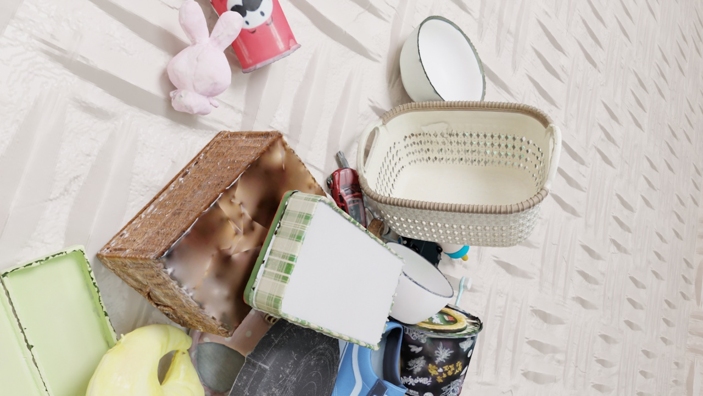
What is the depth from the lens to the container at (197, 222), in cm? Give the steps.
Edges: (300, 157), (153, 306)
True size across the view ~ 20.8 cm
Apparent size = sqrt((300 - 153)**2 + (306 - 157)**2) = 209 px
Focal length ~ 500 px
Distance = focal length * true size / apparent size = 500 * 20.8 / 209 = 49.8 cm
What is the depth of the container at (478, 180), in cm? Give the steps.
Edges: (356, 171), (557, 171)
True size across the view ~ 26.8 cm
Apparent size = 557 - 356 = 201 px
Distance = focal length * true size / apparent size = 500 * 26.8 / 201 = 66.7 cm
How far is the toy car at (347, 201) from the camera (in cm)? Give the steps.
Edges: (348, 167), (363, 226)
True size across the view ~ 8.0 cm
Apparent size = sqrt((363 - 348)**2 + (226 - 167)**2) = 61 px
Distance = focal length * true size / apparent size = 500 * 8.0 / 61 = 65.6 cm
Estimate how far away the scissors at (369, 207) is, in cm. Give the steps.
Edges: (336, 153), (395, 242)
True size across the view ~ 15.2 cm
Apparent size = sqrt((395 - 336)**2 + (242 - 153)**2) = 107 px
Distance = focal length * true size / apparent size = 500 * 15.2 / 107 = 71.0 cm
